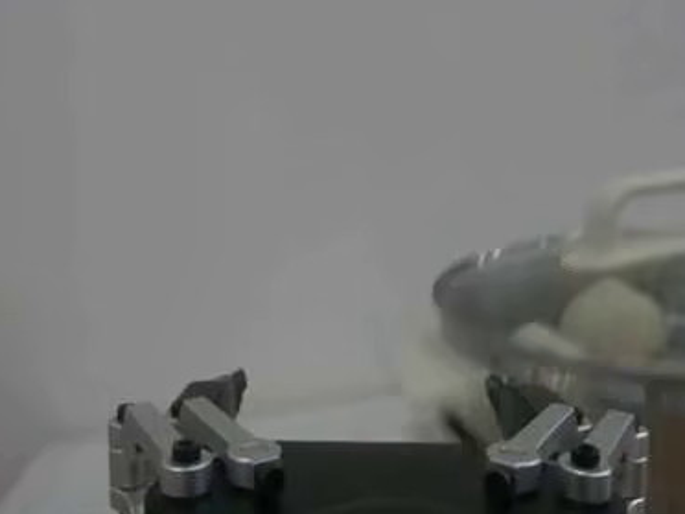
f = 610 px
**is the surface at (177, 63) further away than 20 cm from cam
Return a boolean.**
true

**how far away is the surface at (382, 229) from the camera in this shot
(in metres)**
0.509 m

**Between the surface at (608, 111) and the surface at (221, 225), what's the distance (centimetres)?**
33.8 cm

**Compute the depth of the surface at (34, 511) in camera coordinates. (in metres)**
0.412 m

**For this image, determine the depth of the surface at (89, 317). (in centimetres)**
50.6 cm

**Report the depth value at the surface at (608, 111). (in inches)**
19.9 in

